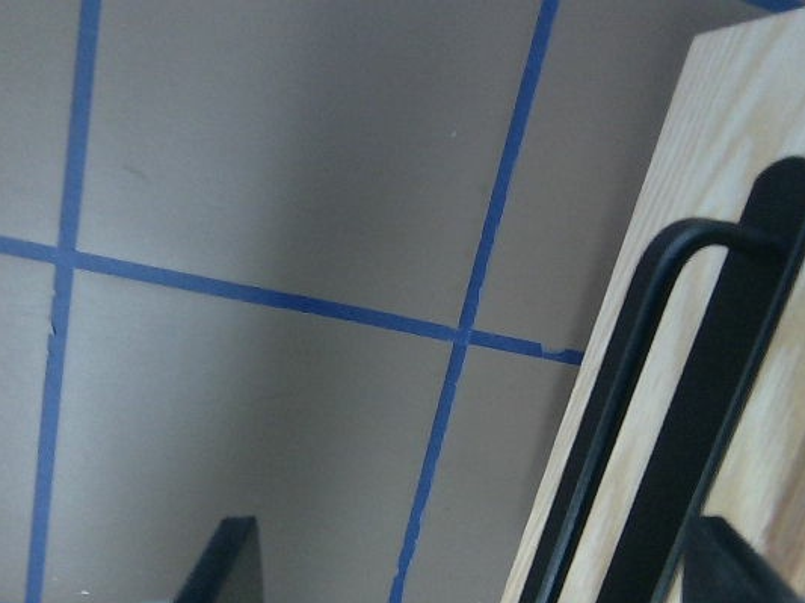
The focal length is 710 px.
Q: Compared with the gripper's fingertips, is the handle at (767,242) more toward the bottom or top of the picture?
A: Top.
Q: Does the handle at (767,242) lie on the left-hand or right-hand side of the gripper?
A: Right.
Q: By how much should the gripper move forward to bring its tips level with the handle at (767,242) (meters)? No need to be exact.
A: Approx. 0.08 meters.
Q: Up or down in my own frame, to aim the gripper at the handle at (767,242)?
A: Up.
